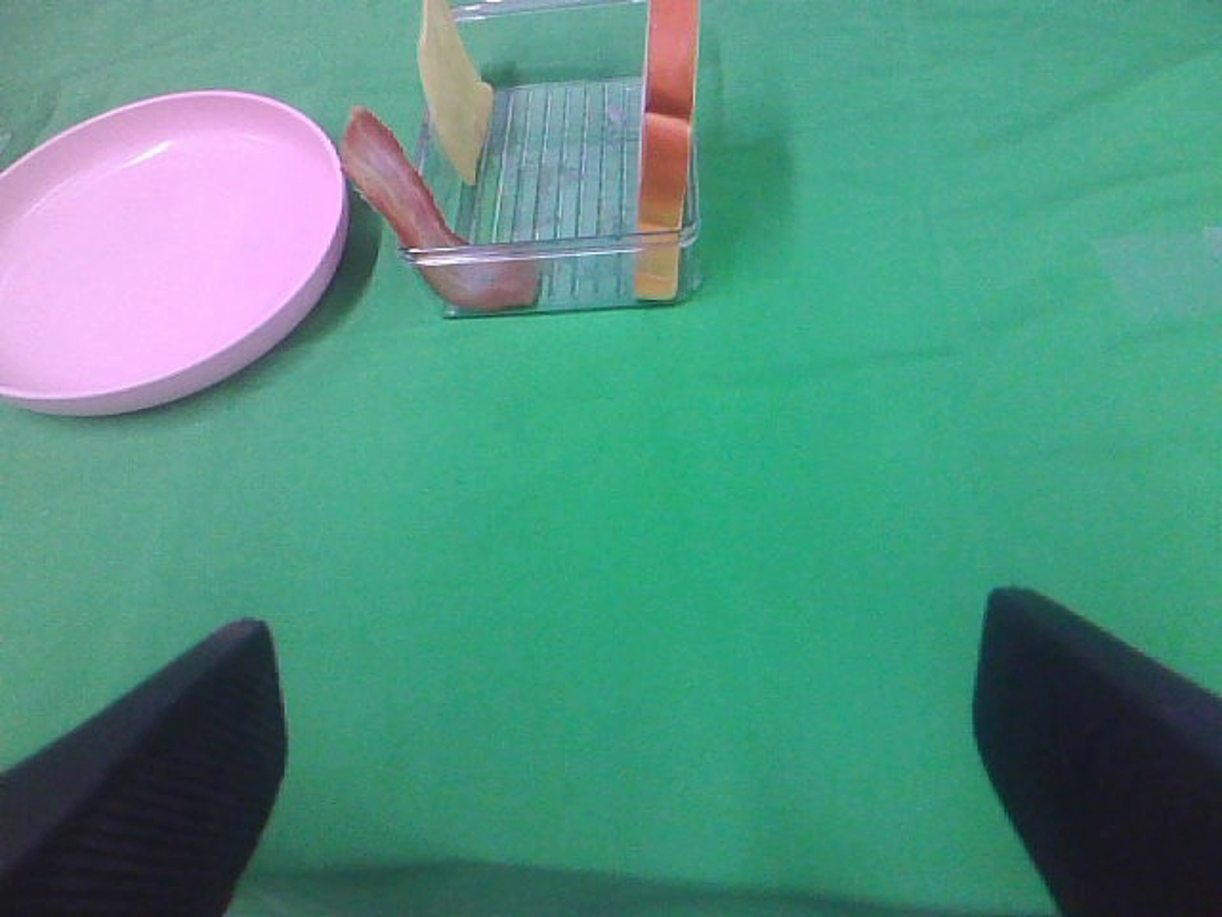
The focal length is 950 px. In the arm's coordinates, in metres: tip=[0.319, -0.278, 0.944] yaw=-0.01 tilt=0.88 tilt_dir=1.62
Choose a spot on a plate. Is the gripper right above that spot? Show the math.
Plate: pixel (176, 228)
Where the gripper would land: (635, 850)
Gap right in the picture ~ -0.227 m
Gap up in the picture ~ 0.294 m
Picture right, in the arm's axes = (cos(yaw), sin(yaw)) = (cos(-0.01), sin(-0.01)) = (1.000, -0.010)
Picture up, in the arm's axes = (-sin(yaw), cos(yaw)) = (0.010, 1.000)
Move = gap right * picture right + gap up * picture up = -0.227 * (1.000, -0.010) + 0.294 * (0.010, 1.000) = (-0.224, 0.296) m
Target = tip + move = (0.319, -0.278) + (-0.224, 0.296) = (0.095, 0.018) m
Distance to move = sqrt((-0.224)**2 + 0.296**2) = 0.371 m
Lined up (within 0.02 m)? 0.371 >= 0.02, so no
